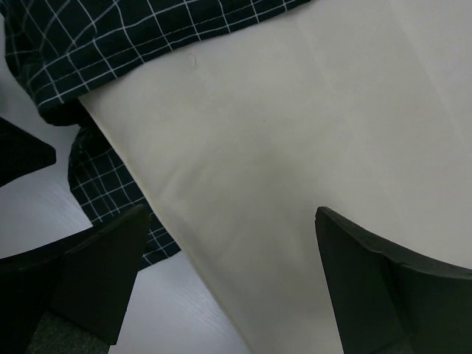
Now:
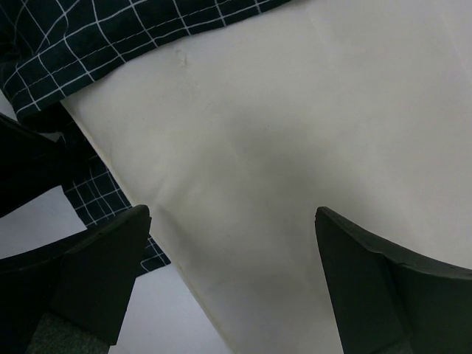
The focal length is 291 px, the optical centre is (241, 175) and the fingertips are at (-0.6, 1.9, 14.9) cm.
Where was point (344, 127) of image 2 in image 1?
[331, 120]
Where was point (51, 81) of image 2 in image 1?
[78, 77]
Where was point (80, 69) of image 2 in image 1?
[104, 67]
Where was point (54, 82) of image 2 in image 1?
[80, 77]
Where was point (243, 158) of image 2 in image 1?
[244, 149]
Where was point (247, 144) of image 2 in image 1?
[247, 137]
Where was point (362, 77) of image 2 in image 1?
[344, 78]
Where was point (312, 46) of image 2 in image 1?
[301, 52]
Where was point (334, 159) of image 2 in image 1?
[323, 148]
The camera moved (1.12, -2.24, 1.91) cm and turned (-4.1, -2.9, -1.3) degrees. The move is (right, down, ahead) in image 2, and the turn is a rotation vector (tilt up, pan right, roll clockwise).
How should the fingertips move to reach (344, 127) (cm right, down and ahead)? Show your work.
Same point in image 1: (331, 120)
Lens distortion: small
Corrected for the turn = (331, 120) rotated by (4.1, 2.9, 1.3) degrees = (351, 99)
Shift in y = 99 − 127 = -28 px
Pixels from centre = 99 − 175 = -76 px
Depth = (focal length × move down − pixels from centre × move ahead) / shift = (291 × (-2.24) − (-76) × 1.91) / (-28) = (-651.84 − (-145.16)) / (-28) = -506.68 / (-28) = 18.1 cm
Right of the camera = (x − centre x) × depth / focal length = (344 − 241) × 18.1 / 291 = 6.4 cm
Down from the camera = (y − centre y) × depth / focal length = (127 − 175) × 18.1 / 291 = -3.0 cm
From the fingertips = (right, down, depth) − fingertips = (6.4, -3.0, 18.1) − (-0.6, 1.9, 14.9) = (7.0, -4.9, 3.2) cm
Would closing now pinch that exact spot? no
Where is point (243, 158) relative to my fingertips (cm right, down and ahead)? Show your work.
Same point in image 1: (244, 149)
Lens distortion: small
Corrected for the turn = (244, 149) rotated by (4.1, 2.9, 1.3) degrees = (260, 128)
Shift in y = 128 − 158 = -30 px
Pixels from centre = 128 − 175 = -47 px
Depth = (focal length × move down − pixels from centre × move ahead) / shift = (291 × (-2.24) − (-47) × 1.91) / (-30) = (-651.84 − (-89.77)) / (-30) = -562.07 / (-30) = 18.7 cm
Right of the camera = (x − centre x) × depth / focal length = (243 − 241) × 18.7 / 291 = 0.1 cm
Down from the camera = (y − centre y) × depth / focal length = (158 − 175) × 18.7 / 291 = -1.1 cm
From the fingertips = (right, down, depth) − fingertips = (0.1, -1.1, 18.7) − (-0.6, 1.9, 14.9) = (0.7, -3.0, 3.8) cm
Would closing now pinch that exact spot? no
